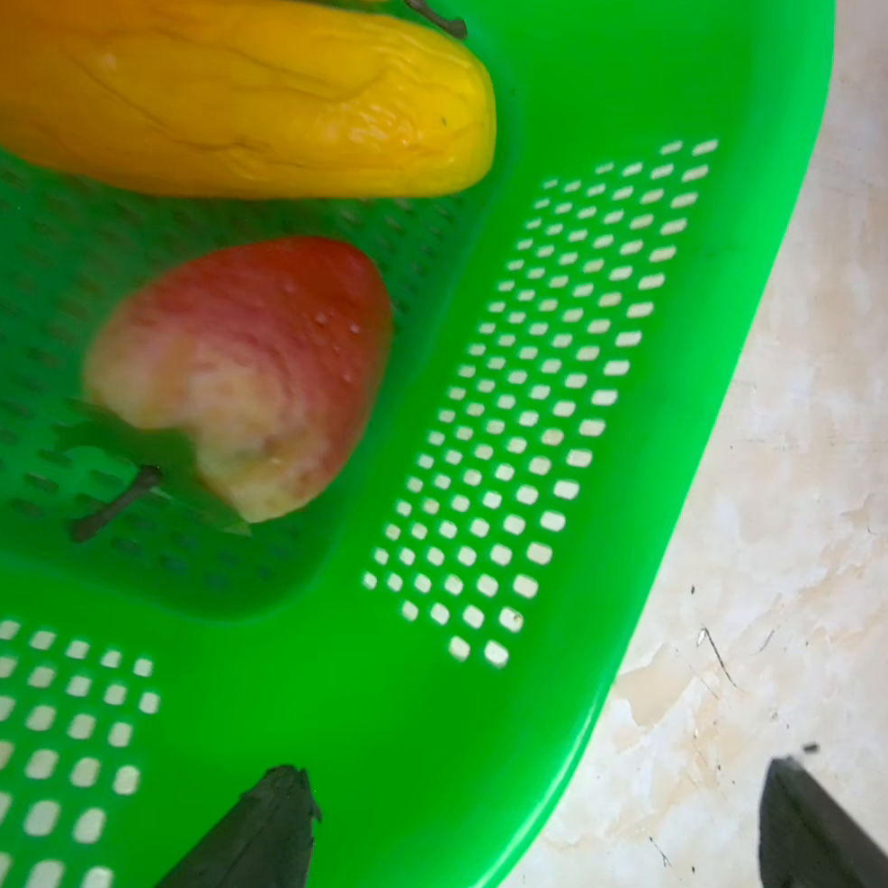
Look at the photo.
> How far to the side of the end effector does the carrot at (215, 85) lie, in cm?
left: 6.6cm
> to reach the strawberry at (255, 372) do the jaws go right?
no
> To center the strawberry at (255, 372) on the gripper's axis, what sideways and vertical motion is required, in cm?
left: 5.6cm, up: 4.5cm
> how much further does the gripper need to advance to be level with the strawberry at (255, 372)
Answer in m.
0.061m
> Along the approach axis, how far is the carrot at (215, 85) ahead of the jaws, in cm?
8.9cm
